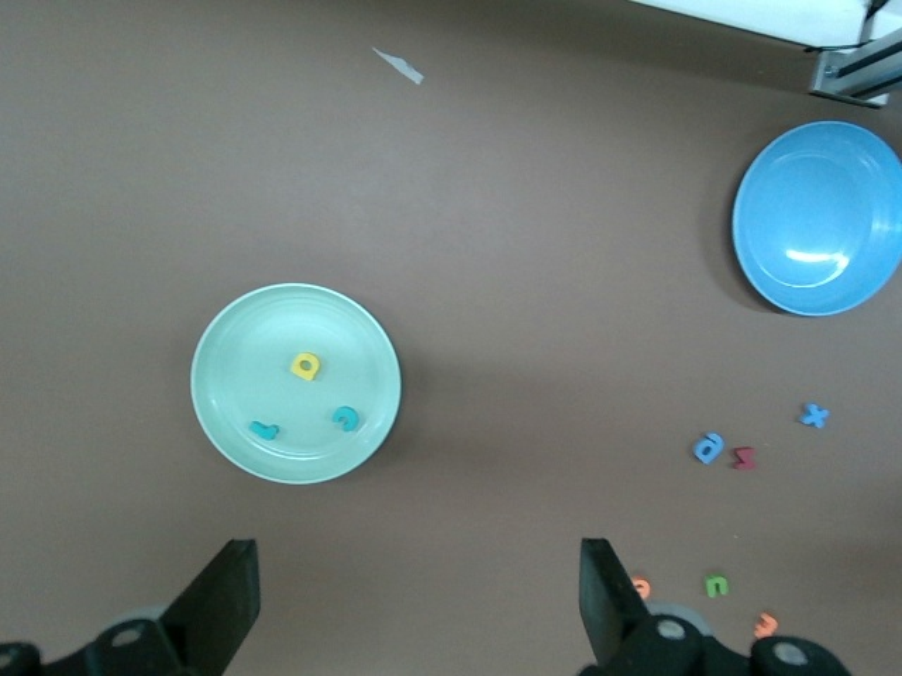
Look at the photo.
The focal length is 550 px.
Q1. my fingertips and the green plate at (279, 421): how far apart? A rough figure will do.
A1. My estimate: 16 in.

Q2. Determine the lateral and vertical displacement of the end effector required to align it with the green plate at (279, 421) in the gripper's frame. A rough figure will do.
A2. It's 7 in left and 2 in down in the gripper's frame.

